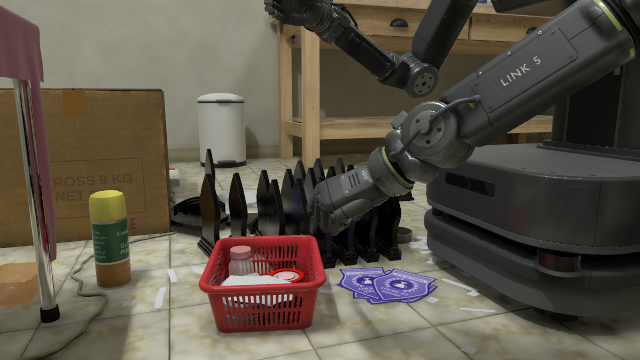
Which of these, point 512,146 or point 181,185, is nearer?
point 512,146

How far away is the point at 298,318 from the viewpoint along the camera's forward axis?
71.0cm

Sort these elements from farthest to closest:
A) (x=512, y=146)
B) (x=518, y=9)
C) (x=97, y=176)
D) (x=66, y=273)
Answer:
(x=97, y=176)
(x=512, y=146)
(x=66, y=273)
(x=518, y=9)

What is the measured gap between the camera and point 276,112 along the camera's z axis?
2.679 m

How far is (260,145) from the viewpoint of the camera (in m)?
2.674

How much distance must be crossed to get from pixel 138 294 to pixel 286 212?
1.304ft

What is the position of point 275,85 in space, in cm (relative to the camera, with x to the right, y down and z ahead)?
(-27.0, -57.3, 264.8)

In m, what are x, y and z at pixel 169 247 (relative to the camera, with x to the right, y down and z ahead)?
(-0.371, 0.166, 1.075)

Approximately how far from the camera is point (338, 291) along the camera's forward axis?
826 mm

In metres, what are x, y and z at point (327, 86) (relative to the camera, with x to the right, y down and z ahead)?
(0.047, -0.590, 2.754)

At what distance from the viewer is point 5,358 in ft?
2.015

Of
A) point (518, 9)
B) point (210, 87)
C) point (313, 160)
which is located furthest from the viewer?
point (210, 87)

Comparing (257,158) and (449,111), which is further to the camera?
(257,158)

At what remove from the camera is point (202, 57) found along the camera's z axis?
2.488m

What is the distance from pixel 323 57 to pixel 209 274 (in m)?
2.219

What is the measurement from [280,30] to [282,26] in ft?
0.083

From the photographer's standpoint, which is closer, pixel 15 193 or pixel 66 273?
pixel 66 273

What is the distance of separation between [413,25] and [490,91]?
6.270 ft

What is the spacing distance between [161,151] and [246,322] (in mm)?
635

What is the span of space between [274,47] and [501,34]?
1282 mm

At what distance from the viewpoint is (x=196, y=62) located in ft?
8.145

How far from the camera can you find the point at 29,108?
65.7cm

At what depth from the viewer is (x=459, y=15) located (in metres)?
1.005
